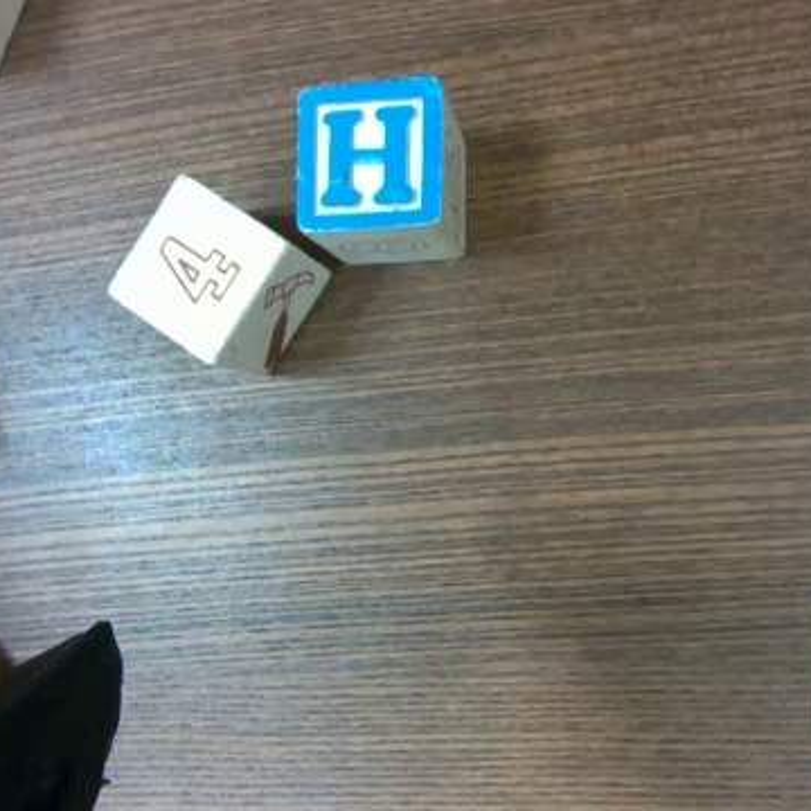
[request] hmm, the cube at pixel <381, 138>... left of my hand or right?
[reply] Left
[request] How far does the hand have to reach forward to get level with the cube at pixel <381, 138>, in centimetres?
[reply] 8.3 centimetres
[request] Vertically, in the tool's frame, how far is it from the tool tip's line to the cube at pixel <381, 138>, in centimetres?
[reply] 5.9 centimetres up
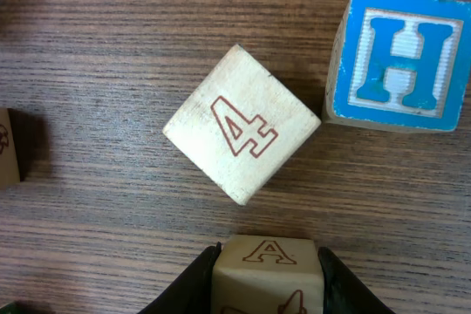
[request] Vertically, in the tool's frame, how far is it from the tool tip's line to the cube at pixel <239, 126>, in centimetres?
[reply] 4.8 centimetres up
